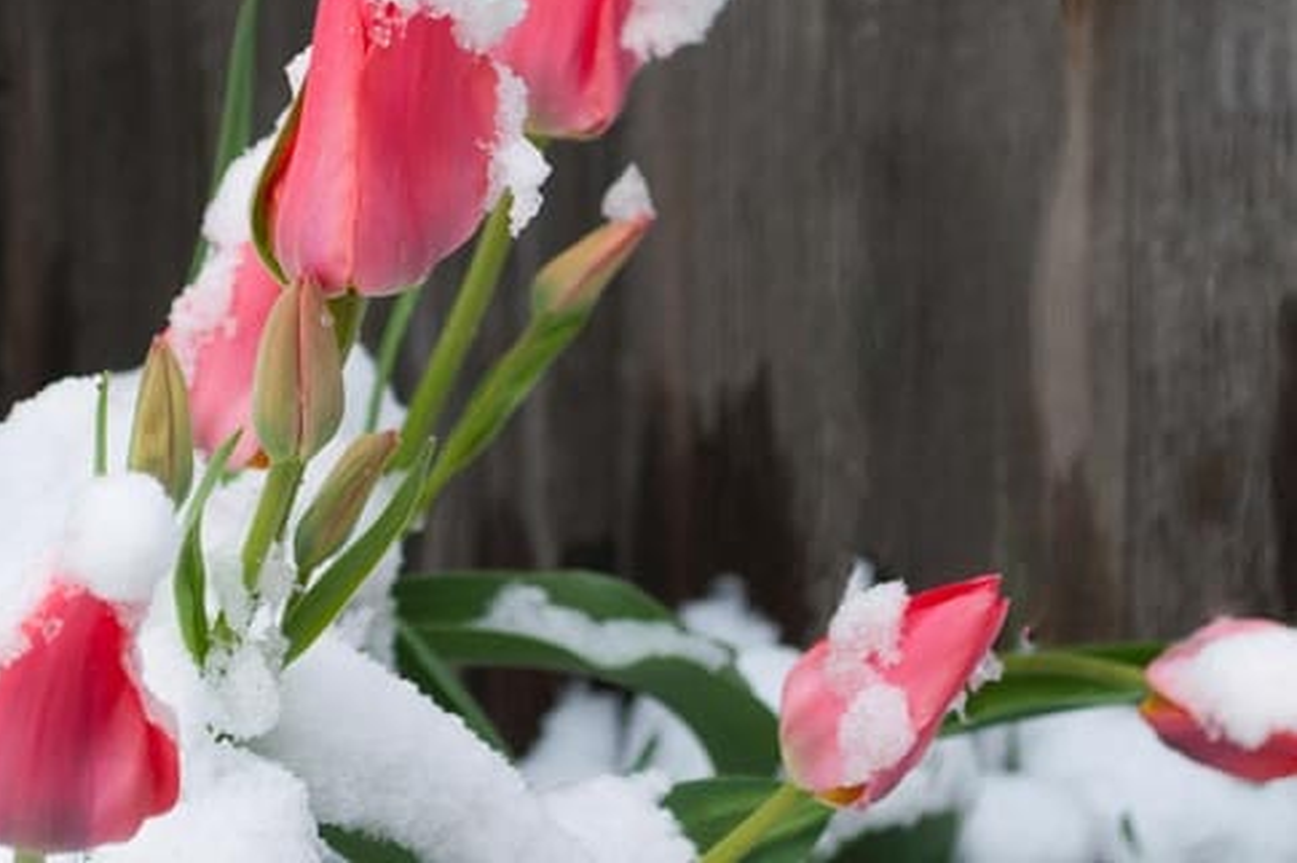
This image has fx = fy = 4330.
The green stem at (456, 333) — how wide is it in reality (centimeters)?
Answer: 0.6
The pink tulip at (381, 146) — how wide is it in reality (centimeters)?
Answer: 4.7
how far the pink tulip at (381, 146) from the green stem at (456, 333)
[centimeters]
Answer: 16.1
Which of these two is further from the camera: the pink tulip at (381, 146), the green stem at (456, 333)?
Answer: green stem
